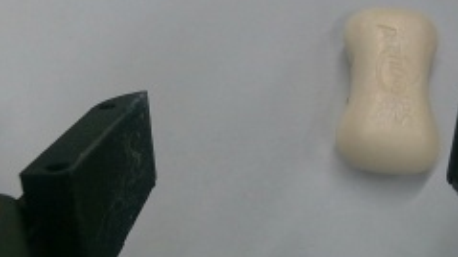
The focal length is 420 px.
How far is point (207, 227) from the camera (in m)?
0.213
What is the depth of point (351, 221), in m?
0.213
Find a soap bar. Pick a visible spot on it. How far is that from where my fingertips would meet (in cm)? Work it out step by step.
Where the fingertips would meet: at (294, 110), depth ≈ 10.8 cm
Soap bar: at (388, 139), depth ≈ 19.8 cm
Ahead = object depth - fingertip depth = 19.8 - 10.8 = 9.0 cm
Right of the fingertips ≈ 4.9 cm
Down from the fingertips ≈ 1.0 cm
Total distance = sqrt(ahead^2 + right^2 + down^2) = sqrt(9.0^2 + 4.9^2 + 1.0^2) = 10.3 cm
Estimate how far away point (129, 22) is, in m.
0.261
